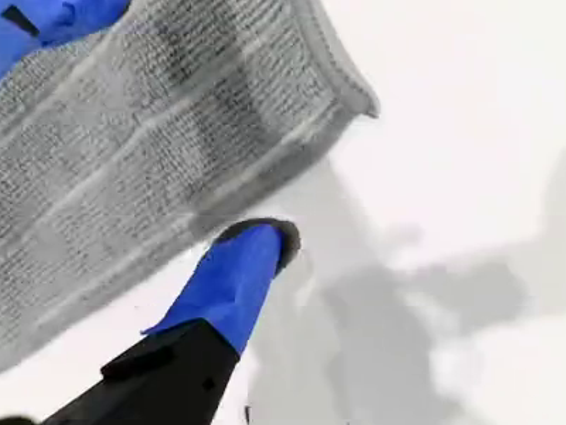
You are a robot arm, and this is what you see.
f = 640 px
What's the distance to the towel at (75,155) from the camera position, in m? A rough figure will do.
I'd say 0.18 metres.
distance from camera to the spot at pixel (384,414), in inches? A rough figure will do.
Close to 6 inches.
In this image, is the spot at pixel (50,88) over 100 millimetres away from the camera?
yes
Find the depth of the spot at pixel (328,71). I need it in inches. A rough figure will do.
Close to 6 inches.
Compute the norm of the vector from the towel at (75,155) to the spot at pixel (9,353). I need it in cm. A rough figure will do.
Somewhere around 7 centimetres.
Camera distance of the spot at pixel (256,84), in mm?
The camera is 149 millimetres from the spot at pixel (256,84).
